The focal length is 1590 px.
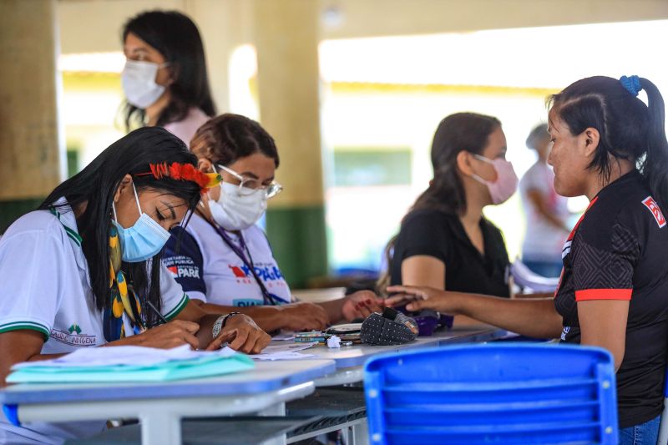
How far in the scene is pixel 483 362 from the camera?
2.84 m

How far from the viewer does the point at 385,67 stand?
80.9 feet

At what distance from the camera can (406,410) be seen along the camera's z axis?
2909mm

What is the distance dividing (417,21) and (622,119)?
14.4m

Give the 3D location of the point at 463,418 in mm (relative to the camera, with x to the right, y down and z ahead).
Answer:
(233, 353, 2863)

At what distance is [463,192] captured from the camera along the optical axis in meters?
6.21

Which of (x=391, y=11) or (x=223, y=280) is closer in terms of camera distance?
(x=223, y=280)

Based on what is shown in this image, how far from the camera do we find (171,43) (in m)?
6.97

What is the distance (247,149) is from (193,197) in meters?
1.26

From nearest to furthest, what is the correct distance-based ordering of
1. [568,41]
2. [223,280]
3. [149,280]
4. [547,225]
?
[149,280], [223,280], [547,225], [568,41]

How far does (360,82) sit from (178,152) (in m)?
22.1

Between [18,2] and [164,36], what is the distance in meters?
4.30

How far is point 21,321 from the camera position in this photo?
342 centimetres

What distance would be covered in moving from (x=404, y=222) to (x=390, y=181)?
25452 millimetres

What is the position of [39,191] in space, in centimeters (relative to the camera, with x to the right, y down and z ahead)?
(-203, -21, 1095)

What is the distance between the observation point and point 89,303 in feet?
12.9

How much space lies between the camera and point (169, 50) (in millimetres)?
6977

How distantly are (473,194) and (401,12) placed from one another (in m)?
12.6

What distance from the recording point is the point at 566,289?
423cm

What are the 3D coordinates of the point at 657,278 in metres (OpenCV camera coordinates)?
(0.81, 0.14, 3.98)

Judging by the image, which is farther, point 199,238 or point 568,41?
point 568,41

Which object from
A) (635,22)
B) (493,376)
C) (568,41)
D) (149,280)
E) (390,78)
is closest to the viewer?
(493,376)
